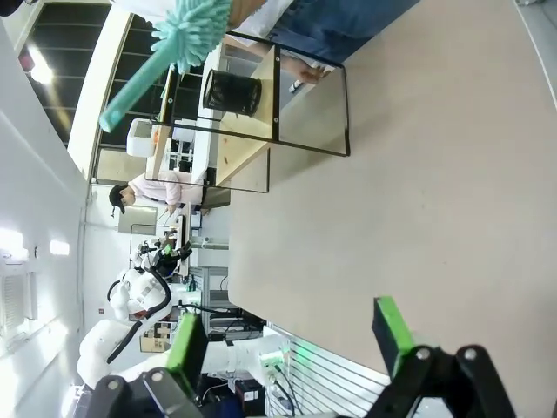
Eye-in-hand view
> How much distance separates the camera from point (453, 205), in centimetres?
About 36.5 centimetres.
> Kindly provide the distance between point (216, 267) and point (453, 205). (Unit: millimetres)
About 2748 millimetres.
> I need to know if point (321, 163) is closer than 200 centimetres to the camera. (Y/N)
Y.
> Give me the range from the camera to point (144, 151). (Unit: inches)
About 27.3 inches.
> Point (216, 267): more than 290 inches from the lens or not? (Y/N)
N.
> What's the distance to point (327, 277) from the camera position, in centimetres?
About 62.7 centimetres.
